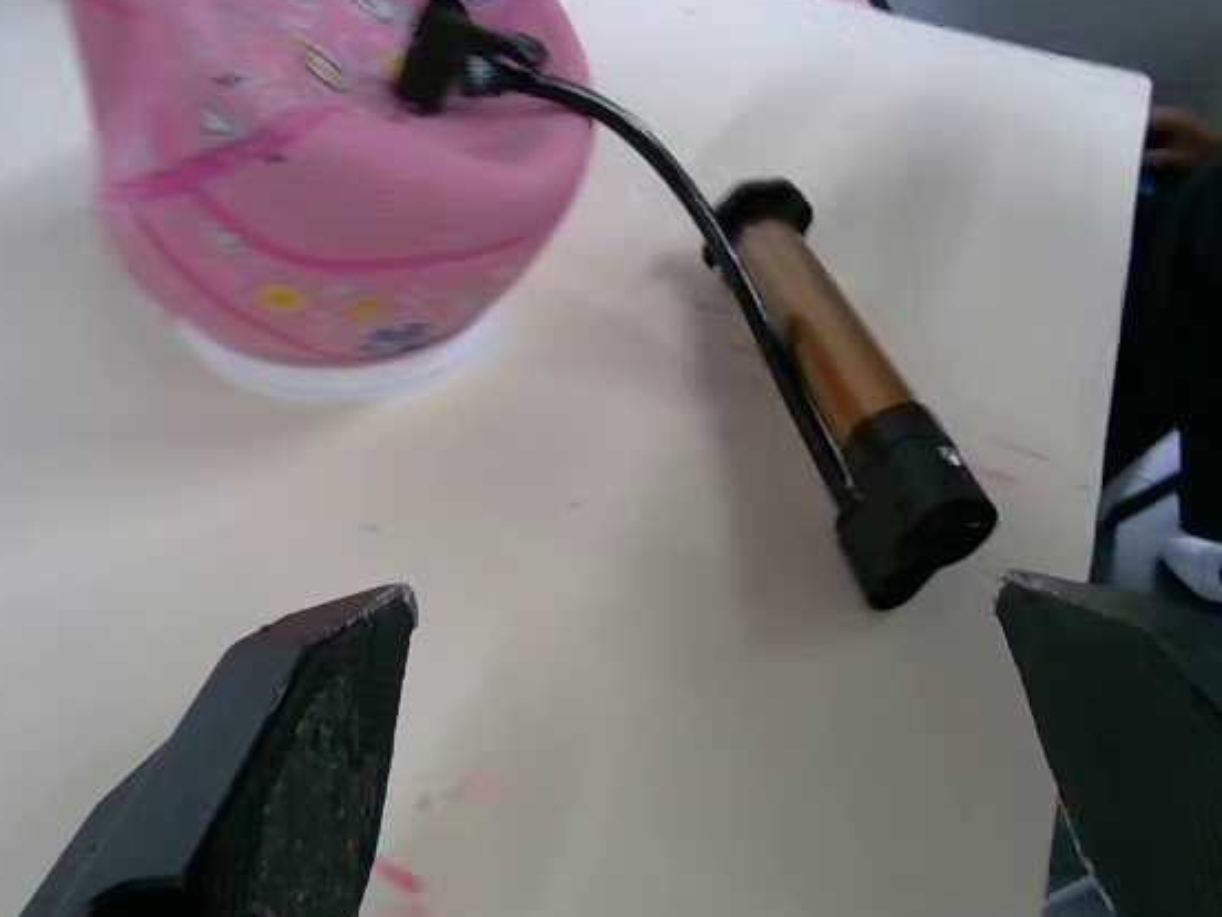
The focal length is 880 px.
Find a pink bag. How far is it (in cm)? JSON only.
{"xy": [302, 220], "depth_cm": 20.1}
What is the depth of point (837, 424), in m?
0.26
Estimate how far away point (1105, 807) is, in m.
0.08
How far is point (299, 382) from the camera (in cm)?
26.6
